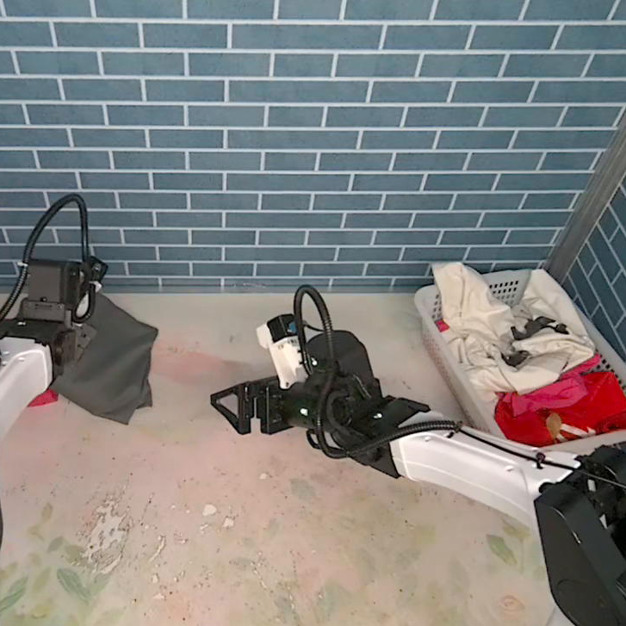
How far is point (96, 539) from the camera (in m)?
0.91
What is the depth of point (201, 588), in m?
0.87
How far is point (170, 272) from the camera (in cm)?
124.5
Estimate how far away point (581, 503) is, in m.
0.48
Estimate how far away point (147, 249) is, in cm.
119.6
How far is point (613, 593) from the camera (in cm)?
47.2
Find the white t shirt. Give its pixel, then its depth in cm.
(525, 344), 102.0 cm
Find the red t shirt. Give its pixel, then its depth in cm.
(606, 409), 95.6 cm
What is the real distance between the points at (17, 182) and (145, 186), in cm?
21.9
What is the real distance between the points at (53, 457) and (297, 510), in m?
0.39
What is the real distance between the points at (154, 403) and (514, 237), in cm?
73.3
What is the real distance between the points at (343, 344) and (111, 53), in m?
0.55
